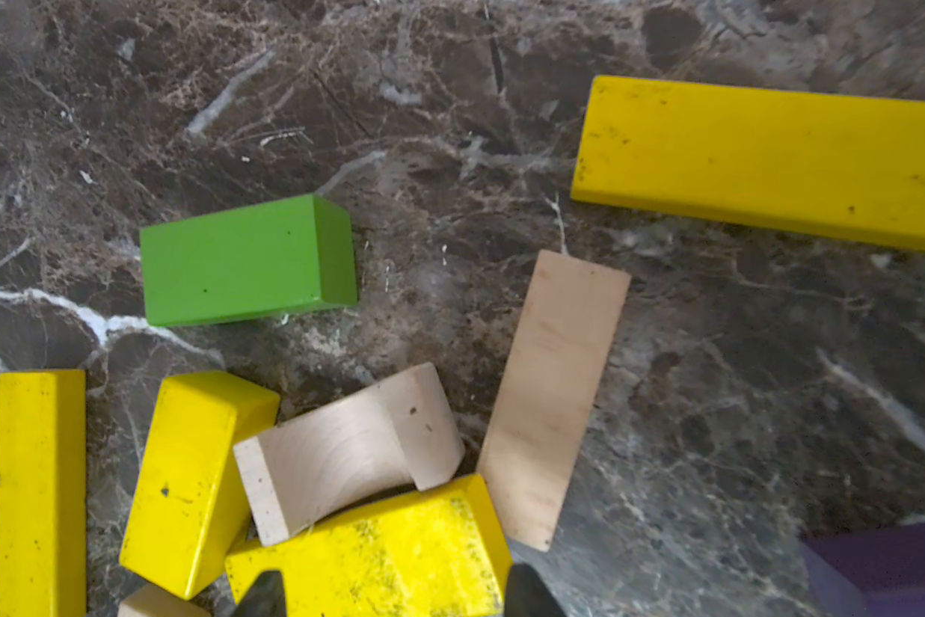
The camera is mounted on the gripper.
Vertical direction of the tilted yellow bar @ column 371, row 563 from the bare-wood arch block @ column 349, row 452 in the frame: down
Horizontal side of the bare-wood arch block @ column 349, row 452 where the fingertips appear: right
